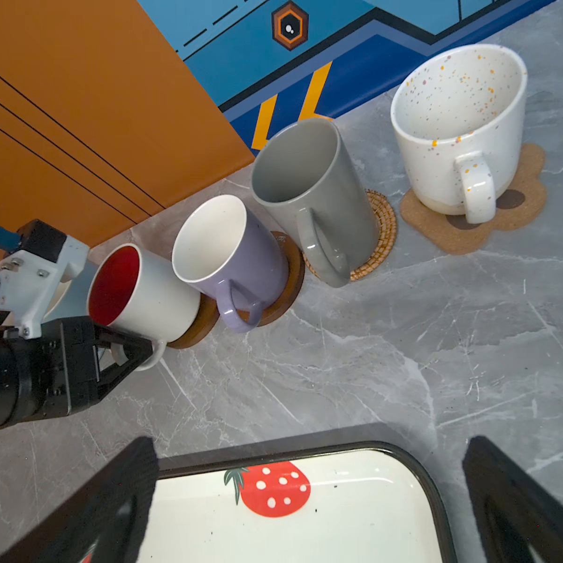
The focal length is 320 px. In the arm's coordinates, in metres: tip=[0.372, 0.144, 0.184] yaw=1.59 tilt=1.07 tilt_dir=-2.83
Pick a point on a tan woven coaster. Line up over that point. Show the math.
Tan woven coaster: at (386, 217)
Spot straight below the gripper: (415, 461)
Offset right in the image ≈ 0.003 m
Offset up in the image ≈ 0.204 m
Image right, in the arm's axes = (cos(yaw), sin(yaw)) = (cos(1.59), sin(1.59)) = (-0.019, 1.000)
Image up, in the arm's axes = (-sin(yaw), cos(yaw)) = (-1.000, -0.019)
Move = offset right × image right + offset up × image up = 0.003 × (-0.019, 1.000) + 0.204 × (-1.000, -0.019) = (-0.204, -0.001) m
Target = tip + move = (0.372, 0.144) + (-0.204, -0.001) = (0.168, 0.143) m
Distance to move = √((-0.204)² + (-0.001)²) = 0.204 m
Lined up before moving (within 0.02 m)? 0.204 ≥ 0.02, so no
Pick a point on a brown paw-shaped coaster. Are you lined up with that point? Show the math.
Brown paw-shaped coaster: at (458, 237)
Spot straight below the gripper: (415, 461)
Offset right in the image ≈ 0.062 m
Offset up in the image ≈ 0.161 m
Image right, in the arm's axes = (cos(yaw), sin(yaw)) = (cos(1.59), sin(1.59)) = (-0.019, 1.000)
Image up, in the arm's axes = (-sin(yaw), cos(yaw)) = (-1.000, -0.019)
Move = offset right × image right + offset up × image up = 0.062 × (-0.019, 1.000) + 0.161 × (-1.000, -0.019) = (-0.162, 0.059) m
Target = tip + move = (0.372, 0.144) + (-0.162, 0.059) = (0.210, 0.203) m
Distance to move = √((-0.162)² + 0.059²) = 0.172 m
Lined up (within 0.02 m)? 0.172 ≥ 0.02, so no
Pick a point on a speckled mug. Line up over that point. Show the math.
Speckled mug: at (458, 106)
Spot straight below the gripper: (415, 461)
Offset right in the image ≈ 0.087 m
Offset up in the image ≈ 0.250 m
Image right, in the arm's axes = (cos(yaw), sin(yaw)) = (cos(1.59), sin(1.59)) = (-0.019, 1.000)
Image up, in the arm's axes = (-sin(yaw), cos(yaw)) = (-1.000, -0.019)
Move = offset right × image right + offset up × image up = 0.087 × (-0.019, 1.000) + 0.250 × (-1.000, -0.019) = (-0.252, 0.082) m
Target = tip + move = (0.372, 0.144) + (-0.252, 0.082) = (0.120, 0.226) m
Distance to move = √((-0.252)² + 0.082²) = 0.265 m
Lined up before moving (within 0.02 m)? 0.265 ≥ 0.02, so no
